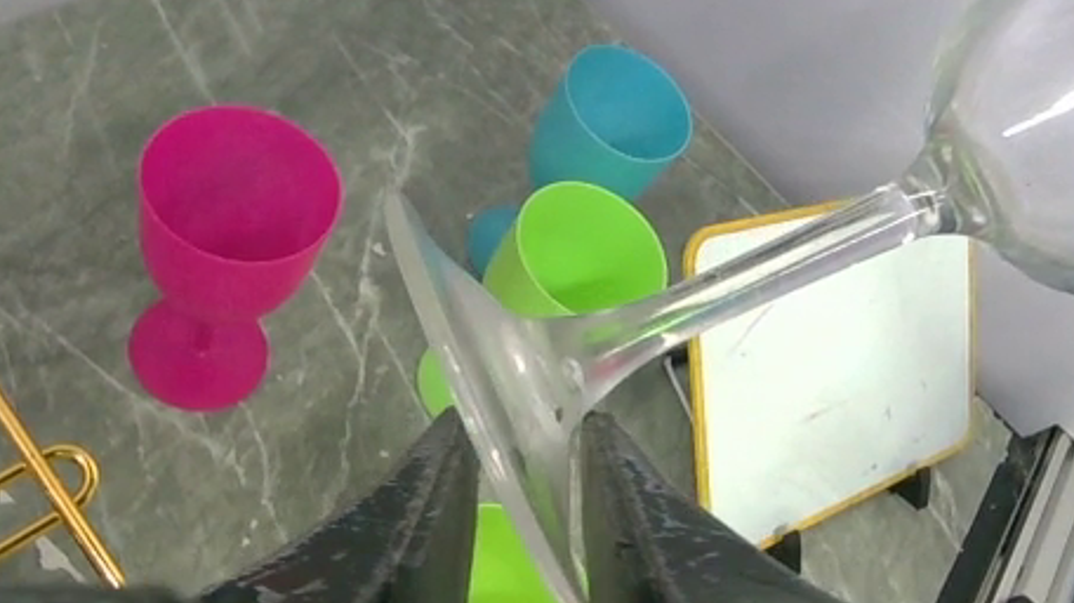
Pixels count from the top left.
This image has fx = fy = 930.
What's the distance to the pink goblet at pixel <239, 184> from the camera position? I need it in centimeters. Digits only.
44.1
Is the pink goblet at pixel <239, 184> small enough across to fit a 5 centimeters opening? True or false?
false
